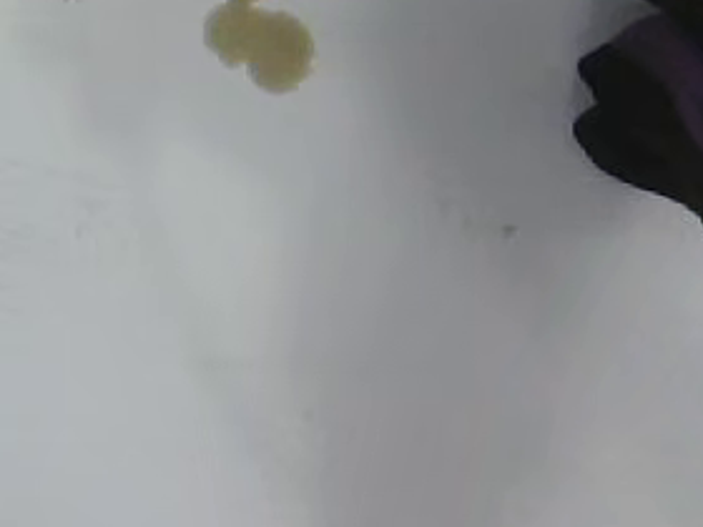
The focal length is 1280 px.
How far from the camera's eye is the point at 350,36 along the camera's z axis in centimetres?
34.4

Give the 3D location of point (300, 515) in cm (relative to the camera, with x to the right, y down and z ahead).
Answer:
(-1.5, 7.4, 37.5)

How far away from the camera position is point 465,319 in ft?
1.115

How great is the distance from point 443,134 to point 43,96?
0.137 m

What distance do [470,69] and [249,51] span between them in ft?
0.216

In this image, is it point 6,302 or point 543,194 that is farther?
point 6,302

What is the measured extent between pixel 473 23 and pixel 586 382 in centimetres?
9.3

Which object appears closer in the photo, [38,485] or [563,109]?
[563,109]

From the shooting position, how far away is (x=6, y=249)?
0.418 meters

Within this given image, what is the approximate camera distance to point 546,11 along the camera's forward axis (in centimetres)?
31.7

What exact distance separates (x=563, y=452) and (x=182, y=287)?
123 millimetres

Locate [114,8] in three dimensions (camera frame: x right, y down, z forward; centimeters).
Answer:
(-7.0, -7.6, 38.1)

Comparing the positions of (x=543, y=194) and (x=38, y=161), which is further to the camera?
(x=38, y=161)

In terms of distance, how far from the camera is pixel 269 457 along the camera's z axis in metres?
0.377

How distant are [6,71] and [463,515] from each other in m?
0.199

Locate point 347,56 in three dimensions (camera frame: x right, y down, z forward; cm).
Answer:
(-0.1, -5.4, 34.5)

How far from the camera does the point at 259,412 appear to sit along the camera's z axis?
0.377m

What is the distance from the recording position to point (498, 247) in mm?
333

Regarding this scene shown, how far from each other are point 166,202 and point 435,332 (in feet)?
0.305

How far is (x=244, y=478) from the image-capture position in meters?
0.383

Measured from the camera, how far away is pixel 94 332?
40.4 centimetres
